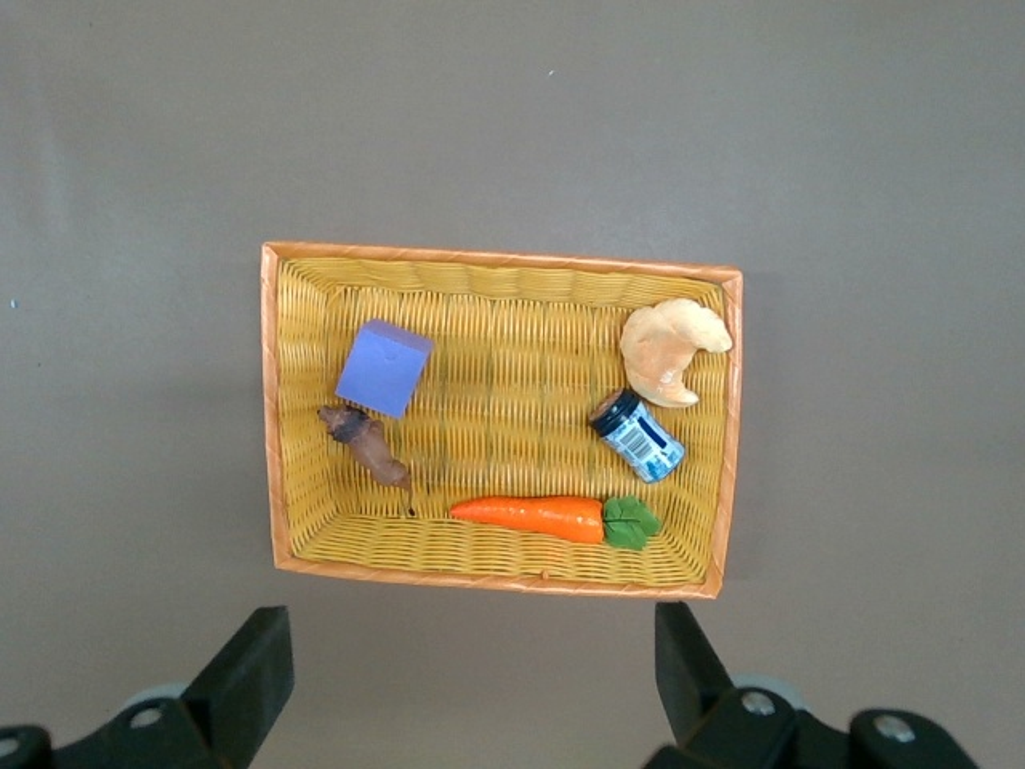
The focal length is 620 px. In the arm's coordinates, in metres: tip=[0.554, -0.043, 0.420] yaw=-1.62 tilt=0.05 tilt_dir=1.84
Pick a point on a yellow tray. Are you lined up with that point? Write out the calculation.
Yellow tray: pixel (513, 415)
Going straight down, the gripper lands at: (521, 392)
Error right in the image: about -0.008 m
Error up in the image: about -0.021 m
Image right, in the arm's axes = (cos(yaw), sin(yaw)) = (cos(-1.62), sin(-1.62)) = (-0.049, -0.999)
Image up, in the arm's axes = (-sin(yaw), cos(yaw)) = (0.999, -0.049)
Move = error right * image right + error up * image up = -0.008 * (-0.049, -0.999) + (-0.021) * (0.999, -0.049) = (-0.021, 0.009) m
Goal = tip + move = (0.554, -0.043) + (-0.021, 0.009) = (0.533, -0.034) m
Distance to move = sqrt((-0.021)^2 + 0.009^2) = 0.023 m
Lined up (within 0.02 m)? 0.023 >= 0.02, so no
